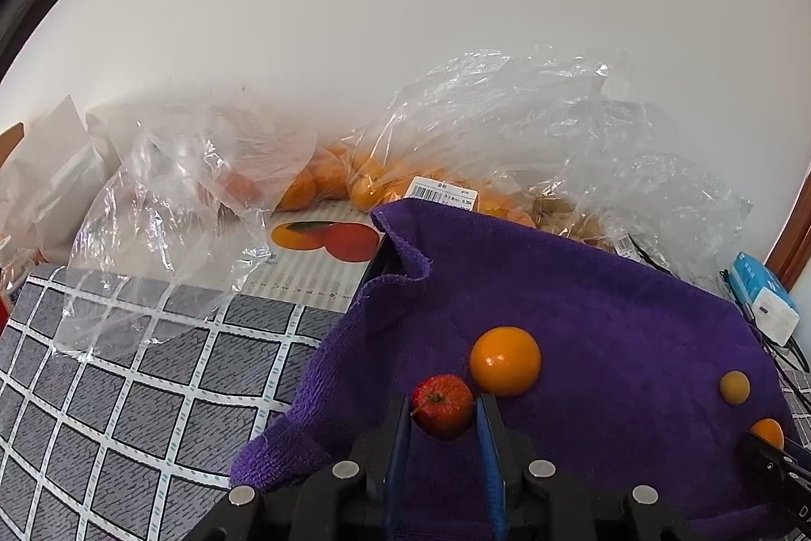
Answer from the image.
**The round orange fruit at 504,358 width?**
About 3.4 cm.

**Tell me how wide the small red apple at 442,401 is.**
Just about 2.2 cm.

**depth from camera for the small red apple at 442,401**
Roughly 11.1 cm.

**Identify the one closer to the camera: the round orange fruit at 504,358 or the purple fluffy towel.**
Going with the round orange fruit.

